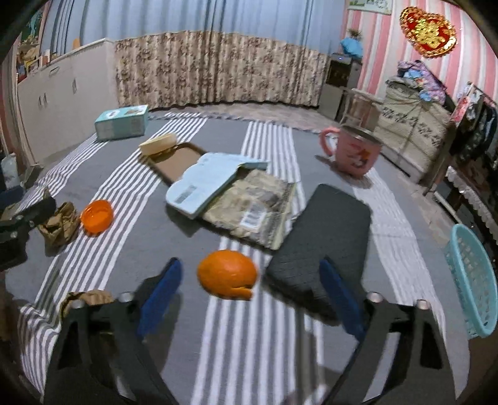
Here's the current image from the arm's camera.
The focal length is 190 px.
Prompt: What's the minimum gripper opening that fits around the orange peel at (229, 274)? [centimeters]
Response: Roughly 4.7 cm.

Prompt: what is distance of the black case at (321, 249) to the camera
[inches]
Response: I'd estimate 6.1 in.

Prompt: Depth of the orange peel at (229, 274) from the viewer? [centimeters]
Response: 13.4 cm, roughly.

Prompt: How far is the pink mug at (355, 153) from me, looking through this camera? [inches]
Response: Looks like 10.0 in.

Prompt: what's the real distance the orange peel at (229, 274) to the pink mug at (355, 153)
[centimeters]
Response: I get 24.9 cm.

